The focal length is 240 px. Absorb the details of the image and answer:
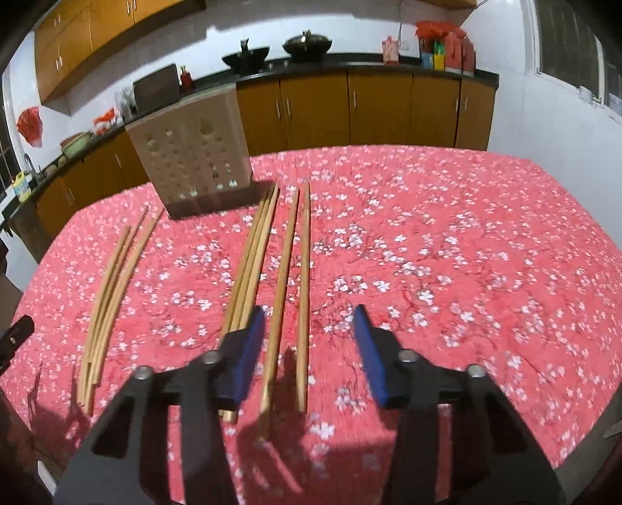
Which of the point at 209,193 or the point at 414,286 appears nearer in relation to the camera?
the point at 414,286

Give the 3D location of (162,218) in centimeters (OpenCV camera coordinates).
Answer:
(-20.8, -4.9, 28.9)

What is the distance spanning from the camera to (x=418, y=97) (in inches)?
44.32

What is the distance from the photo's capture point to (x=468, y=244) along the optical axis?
0.199 metres

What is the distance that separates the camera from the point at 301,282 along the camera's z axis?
0.613 feet

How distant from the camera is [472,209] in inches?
9.41

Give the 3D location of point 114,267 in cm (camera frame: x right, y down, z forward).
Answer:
(-24.9, 1.7, 22.9)

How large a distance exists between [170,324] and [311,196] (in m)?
0.206

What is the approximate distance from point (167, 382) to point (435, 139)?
176.5 cm

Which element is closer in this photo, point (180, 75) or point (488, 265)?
point (488, 265)

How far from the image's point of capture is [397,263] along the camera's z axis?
0.194 meters

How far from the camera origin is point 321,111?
1180mm

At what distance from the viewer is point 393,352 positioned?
0.081 m

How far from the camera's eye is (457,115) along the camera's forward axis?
1194mm

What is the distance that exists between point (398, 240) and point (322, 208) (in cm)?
9.1

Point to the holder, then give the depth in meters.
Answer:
(191, 155), 0.227 meters

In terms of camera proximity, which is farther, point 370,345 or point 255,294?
point 255,294

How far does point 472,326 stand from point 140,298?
29.4 cm
